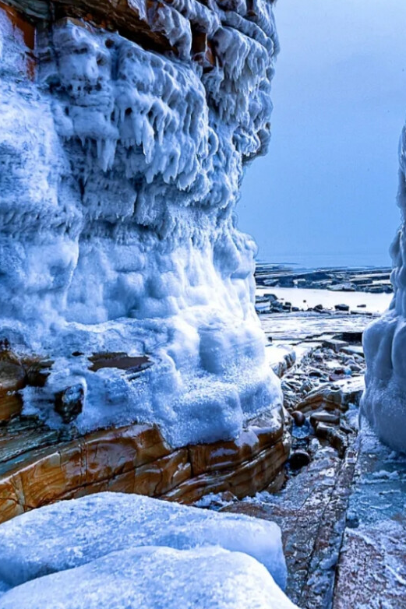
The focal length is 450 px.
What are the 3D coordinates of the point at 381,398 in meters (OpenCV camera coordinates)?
(1.49, 0.72, 3.85)

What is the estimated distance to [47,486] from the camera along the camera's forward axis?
2.71 metres

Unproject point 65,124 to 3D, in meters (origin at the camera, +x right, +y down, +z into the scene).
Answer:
(-0.89, -1.19, 2.87)

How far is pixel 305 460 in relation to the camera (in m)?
4.35

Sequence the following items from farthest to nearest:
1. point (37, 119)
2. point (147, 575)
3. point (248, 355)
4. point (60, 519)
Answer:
1. point (248, 355)
2. point (37, 119)
3. point (60, 519)
4. point (147, 575)

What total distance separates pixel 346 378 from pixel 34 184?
5542 mm

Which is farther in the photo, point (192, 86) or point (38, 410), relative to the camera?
point (192, 86)

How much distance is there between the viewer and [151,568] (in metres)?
1.64

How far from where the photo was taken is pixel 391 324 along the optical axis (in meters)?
4.13

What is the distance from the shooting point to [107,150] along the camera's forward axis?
9.83 ft

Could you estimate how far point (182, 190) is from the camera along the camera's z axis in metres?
3.75

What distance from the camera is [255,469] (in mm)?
3766

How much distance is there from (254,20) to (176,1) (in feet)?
4.46

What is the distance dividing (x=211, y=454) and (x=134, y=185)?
2.02 metres

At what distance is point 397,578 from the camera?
207 cm

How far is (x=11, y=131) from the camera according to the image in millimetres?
2491

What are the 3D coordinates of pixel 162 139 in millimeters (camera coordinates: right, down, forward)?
(-299, -1265, 3268)

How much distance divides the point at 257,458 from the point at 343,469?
0.65 meters

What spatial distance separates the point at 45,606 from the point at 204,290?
9.10 feet

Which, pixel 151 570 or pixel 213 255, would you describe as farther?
pixel 213 255

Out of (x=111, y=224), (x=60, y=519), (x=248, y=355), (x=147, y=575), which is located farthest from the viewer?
(x=248, y=355)

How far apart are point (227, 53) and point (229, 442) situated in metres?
3.38

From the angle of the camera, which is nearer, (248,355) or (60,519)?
(60,519)
